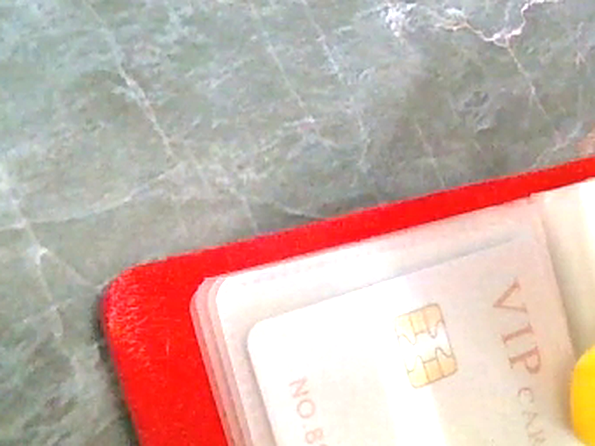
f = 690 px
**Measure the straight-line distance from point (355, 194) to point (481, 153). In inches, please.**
Roughly 1.2 inches in a straight line.

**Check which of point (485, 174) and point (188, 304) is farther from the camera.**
My answer is point (485, 174).

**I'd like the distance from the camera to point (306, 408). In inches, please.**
I'd estimate 3.7 inches.

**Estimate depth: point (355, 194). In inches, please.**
4.5 inches, roughly.

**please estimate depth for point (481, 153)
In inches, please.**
I'd say 5.1 inches.

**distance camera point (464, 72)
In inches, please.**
Looks like 5.2 inches.

